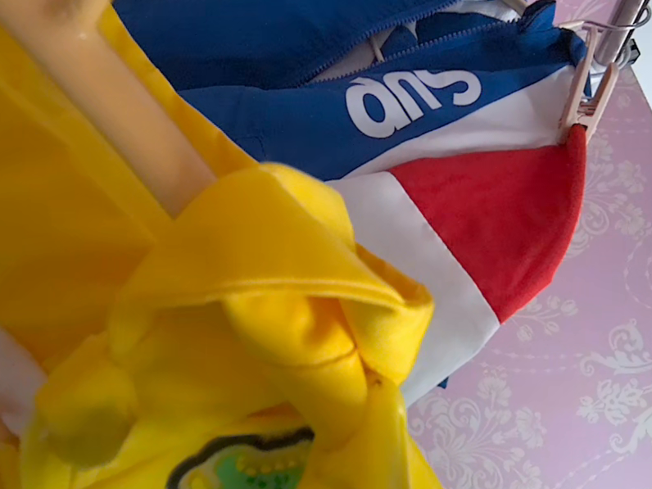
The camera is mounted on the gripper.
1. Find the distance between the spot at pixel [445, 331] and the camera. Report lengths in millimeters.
Roughly 274 mm.
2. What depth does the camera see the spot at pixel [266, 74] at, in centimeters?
Roughly 41.2 cm.
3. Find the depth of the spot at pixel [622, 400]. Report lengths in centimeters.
Roughly 76.7 cm.
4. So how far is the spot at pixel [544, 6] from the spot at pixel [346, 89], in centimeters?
Roughly 13.9 cm.
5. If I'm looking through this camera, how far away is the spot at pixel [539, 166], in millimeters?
Roughly 320 mm.
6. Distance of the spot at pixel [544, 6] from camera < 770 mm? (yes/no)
Yes.
